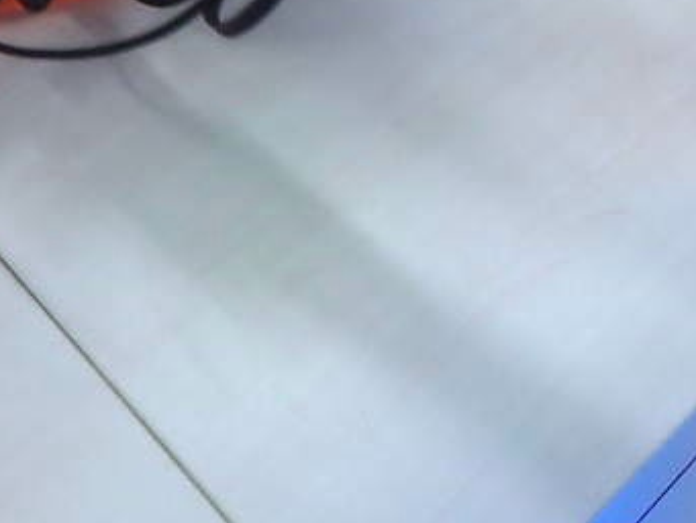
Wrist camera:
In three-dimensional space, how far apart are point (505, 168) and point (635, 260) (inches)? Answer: I'd say 3.4 inches.
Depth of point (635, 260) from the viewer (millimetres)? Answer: Point (635, 260) sits about 493 millimetres away.
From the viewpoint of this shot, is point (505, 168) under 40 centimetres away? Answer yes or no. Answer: No.
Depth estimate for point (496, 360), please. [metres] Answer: 0.453 metres, roughly.
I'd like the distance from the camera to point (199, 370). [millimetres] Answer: Around 425 millimetres.
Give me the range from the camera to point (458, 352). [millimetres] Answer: 451 millimetres from the camera.
